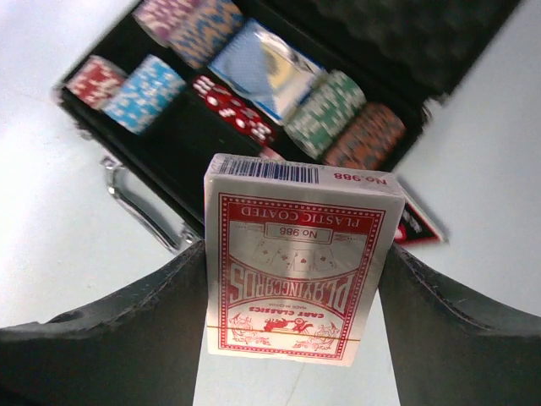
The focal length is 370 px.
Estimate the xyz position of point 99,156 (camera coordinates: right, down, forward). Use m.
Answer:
(-0.172, -0.047, 0.379)

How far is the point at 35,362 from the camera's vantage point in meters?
0.05

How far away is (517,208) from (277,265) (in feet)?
0.92

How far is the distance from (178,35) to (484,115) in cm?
29.2

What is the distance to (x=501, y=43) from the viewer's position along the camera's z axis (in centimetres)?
33.4

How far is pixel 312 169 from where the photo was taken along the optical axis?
0.12 metres

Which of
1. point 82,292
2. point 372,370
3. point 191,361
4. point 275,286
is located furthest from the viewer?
point 82,292

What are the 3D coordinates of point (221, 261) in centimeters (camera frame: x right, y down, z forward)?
(-1.7, 2.1, 13.2)

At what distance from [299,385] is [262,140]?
0.21 metres

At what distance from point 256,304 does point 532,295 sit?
0.28 metres

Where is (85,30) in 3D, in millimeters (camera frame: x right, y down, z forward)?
(-201, -189, 409)

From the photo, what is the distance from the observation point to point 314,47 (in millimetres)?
322

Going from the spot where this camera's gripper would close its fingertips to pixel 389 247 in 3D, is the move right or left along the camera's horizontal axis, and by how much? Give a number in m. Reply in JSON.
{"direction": "right", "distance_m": 0.031}

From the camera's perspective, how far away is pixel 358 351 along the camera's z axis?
0.31 m

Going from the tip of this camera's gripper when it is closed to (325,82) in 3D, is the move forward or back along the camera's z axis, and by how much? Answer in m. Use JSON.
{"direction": "forward", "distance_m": 0.167}

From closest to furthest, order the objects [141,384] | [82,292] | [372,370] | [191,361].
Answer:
1. [141,384]
2. [191,361]
3. [372,370]
4. [82,292]

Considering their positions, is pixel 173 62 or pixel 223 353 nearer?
pixel 223 353

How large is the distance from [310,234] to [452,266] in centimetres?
23.9

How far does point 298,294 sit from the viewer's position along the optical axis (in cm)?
13.7

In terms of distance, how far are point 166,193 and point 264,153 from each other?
0.09 m

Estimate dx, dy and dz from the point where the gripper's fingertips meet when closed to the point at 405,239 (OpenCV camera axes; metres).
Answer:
(0.108, 0.014, 0.163)

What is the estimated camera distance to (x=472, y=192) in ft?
1.03

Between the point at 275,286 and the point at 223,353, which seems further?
the point at 223,353

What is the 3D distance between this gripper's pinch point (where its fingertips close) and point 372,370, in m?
0.21

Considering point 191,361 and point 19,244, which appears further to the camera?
point 19,244

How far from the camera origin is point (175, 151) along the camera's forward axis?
0.35 m

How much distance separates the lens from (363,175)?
12.3 cm
